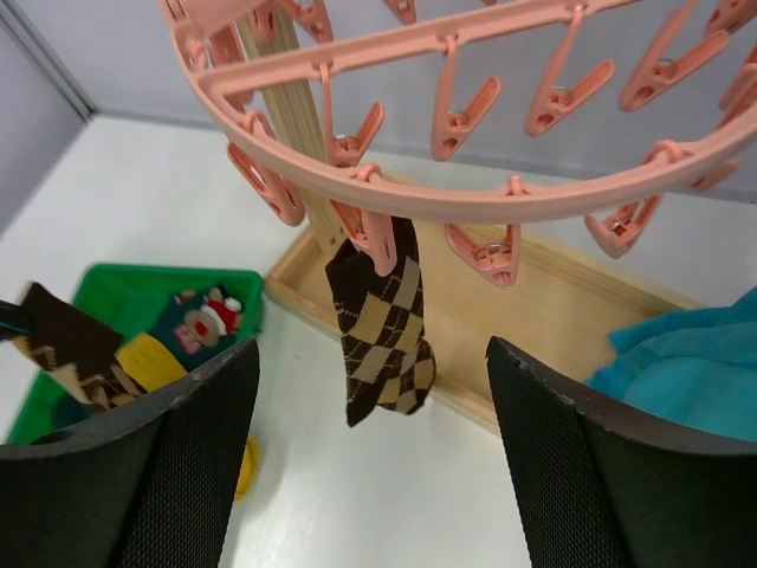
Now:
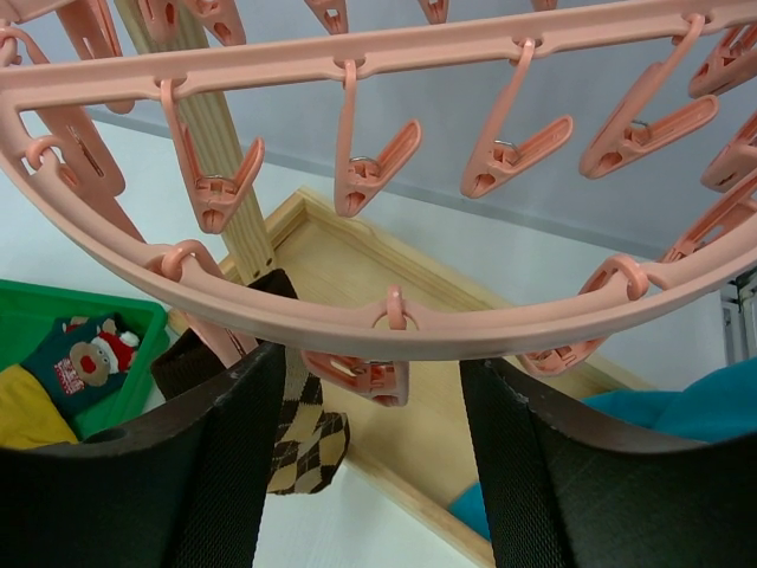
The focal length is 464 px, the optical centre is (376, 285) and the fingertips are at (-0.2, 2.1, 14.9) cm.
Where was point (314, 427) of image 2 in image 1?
[415, 342]
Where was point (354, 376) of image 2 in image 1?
[478, 258]
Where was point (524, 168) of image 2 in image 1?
[576, 106]
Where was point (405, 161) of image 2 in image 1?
[487, 109]
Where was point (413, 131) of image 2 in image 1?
[493, 85]
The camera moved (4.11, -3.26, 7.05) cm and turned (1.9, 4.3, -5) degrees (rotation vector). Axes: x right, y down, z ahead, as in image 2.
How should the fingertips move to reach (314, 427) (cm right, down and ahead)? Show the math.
Match in image 1: (415, 342)
Lens distortion: small
Without the rotation = (415, 342) rotated by (-1.9, -4.3, 5) degrees = (374, 359)
Shift in y = 359 - 427 = -68 px
Pixels from centre = 359 - 285 = 74 px
Depth = (focal length × move down - pixels from centre × move ahead) / shift = (464 × (-3.26) - 74 × 7.05) / (-68) = (-1512.64 - 521.7) / (-68) = -2034.34 / (-68) = 29.9 cm
Right of the camera = (x - centre x) × depth / focal length = (314 - 376) × 29.9 / 464 = -4.0 cm
Down from the camera = (y - centre y) × depth / focal length = (427 - 285) × 29.9 / 464 = 9.2 cm
From the fingertips = (right, down, depth) - fingertips = (-4.0, 9.2, 29.9) - (-0.2, 2.1, 14.9) = (-3.8, 7.1, 15.0) cm
Between the fingers? no
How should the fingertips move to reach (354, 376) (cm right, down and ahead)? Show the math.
Match in image 1: (478, 258)
Lens distortion: small
Without the rotation = (478, 258) rotated by (-1.9, -4.3, 5) degrees = (443, 281)
Shift in y = 281 - 376 = -95 px
Pixels from centre = 281 - 285 = -4 px
Depth = (focal length × move down - pixels from centre × move ahead) / shift = (464 × (-3.26) - (-4) × 7.05) / (-95) = (-1512.64 - (-28.2)) / (-95) = -1484.44 / (-95) = 15.6 cm
Right of the camera = (x - centre x) × depth / focal length = (354 - 376) × 15.6 / 464 = -0.7 cm
Down from the camera = (y - centre y) × depth / focal length = (376 - 285) × 15.6 / 464 = 3.1 cm
From the fingertips = (right, down, depth) - fingertips = (-0.7, 3.1, 15.6) - (-0.2, 2.1, 14.9) = (-0.5, 1.0, 0.7) cm
Between the fingers? maybe
